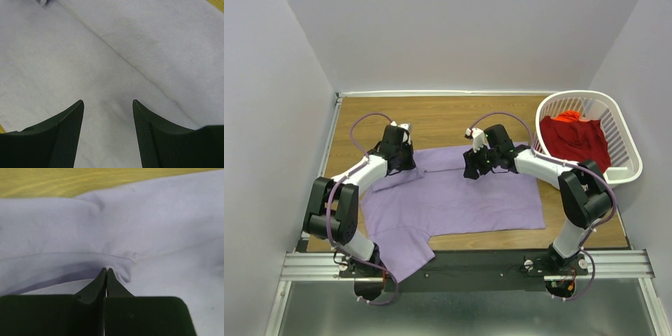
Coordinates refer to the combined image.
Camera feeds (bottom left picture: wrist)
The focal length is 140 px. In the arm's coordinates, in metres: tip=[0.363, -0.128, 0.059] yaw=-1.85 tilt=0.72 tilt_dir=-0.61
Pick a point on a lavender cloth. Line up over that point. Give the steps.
Lavender cloth: at (157, 220)
Where the gripper would land: (100, 261)
Gap right in the picture ≈ 0.084 m
Gap up in the picture ≈ 0.055 m
Picture right, in the arm's axes = (cos(yaw), sin(yaw)) = (cos(-1.85), sin(-1.85)) = (-0.276, -0.961)
Picture up, in the arm's axes = (-sin(yaw), cos(yaw)) = (0.961, -0.276)
Move = gap right * picture right + gap up * picture up = 0.084 * (-0.276, -0.961) + 0.055 * (0.961, -0.276) = (0.030, -0.096) m
New position = tip + move = (0.363, -0.128) + (0.030, -0.096) = (0.393, -0.224) m
Length of the move = sqrt(0.030^2 + (-0.096)^2) = 0.101 m
Lined up to begin with (within 0.02 m)? 0.101 >= 0.02, so no
